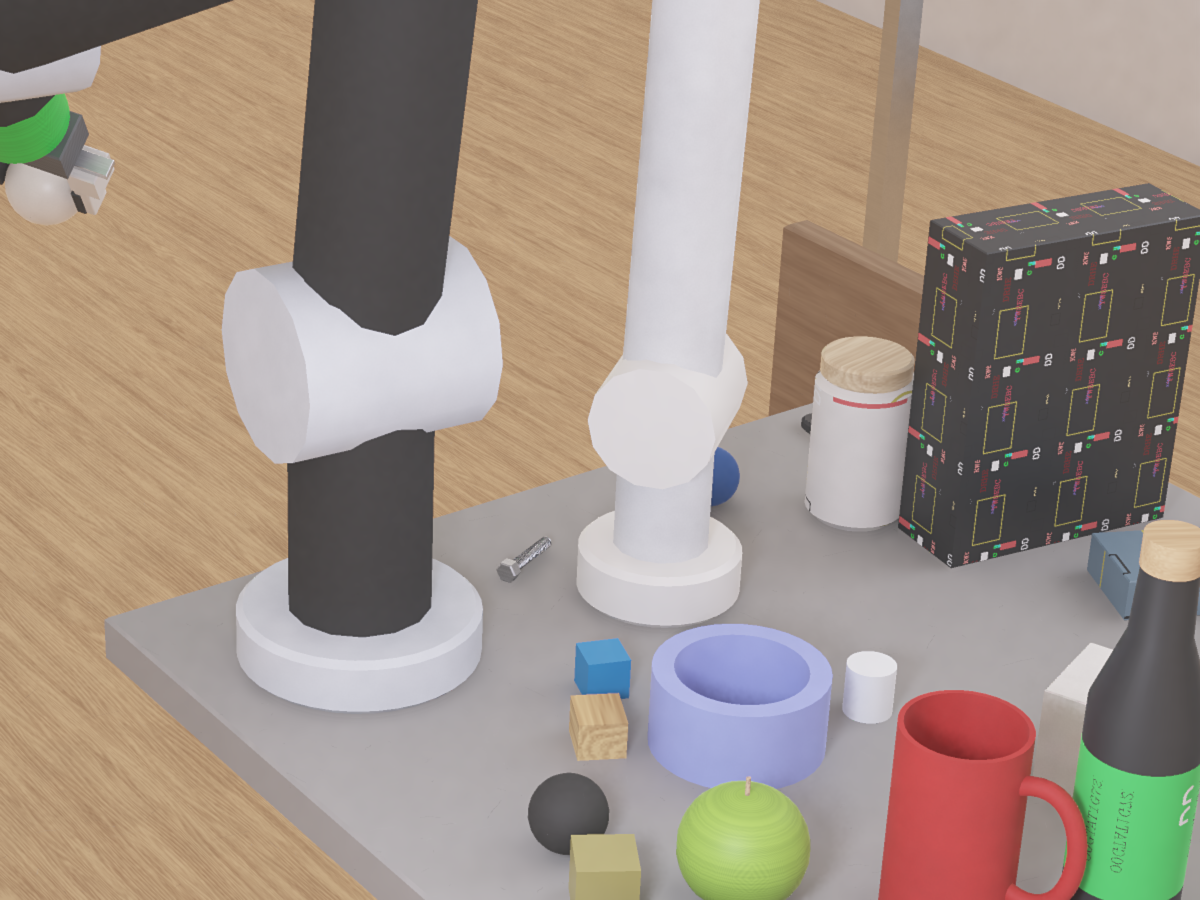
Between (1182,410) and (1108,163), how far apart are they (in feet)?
3.55

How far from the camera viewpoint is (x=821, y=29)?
5734 millimetres

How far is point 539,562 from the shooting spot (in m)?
1.71

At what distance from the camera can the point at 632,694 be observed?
5.156 ft

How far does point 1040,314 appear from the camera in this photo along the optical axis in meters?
1.67

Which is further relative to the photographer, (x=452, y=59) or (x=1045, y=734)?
(x=1045, y=734)

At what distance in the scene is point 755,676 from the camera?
1553 mm

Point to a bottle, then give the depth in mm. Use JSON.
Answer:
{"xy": [1145, 732], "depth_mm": 1295}

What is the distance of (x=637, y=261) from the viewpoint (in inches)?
61.89

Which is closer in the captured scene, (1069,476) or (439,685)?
(439,685)

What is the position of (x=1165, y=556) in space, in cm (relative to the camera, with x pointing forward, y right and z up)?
(127.0, 26.5, -5.0)

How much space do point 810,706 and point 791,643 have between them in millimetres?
66

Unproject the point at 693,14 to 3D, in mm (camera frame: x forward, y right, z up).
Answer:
(1489, 51, 239)

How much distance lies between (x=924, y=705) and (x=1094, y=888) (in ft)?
0.40

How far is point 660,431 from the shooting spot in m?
1.59

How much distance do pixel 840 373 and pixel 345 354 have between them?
39.6 cm

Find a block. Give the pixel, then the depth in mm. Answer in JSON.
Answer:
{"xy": [604, 867], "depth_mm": 1359}

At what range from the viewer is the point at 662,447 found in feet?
5.23

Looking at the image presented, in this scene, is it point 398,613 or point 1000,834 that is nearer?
point 1000,834
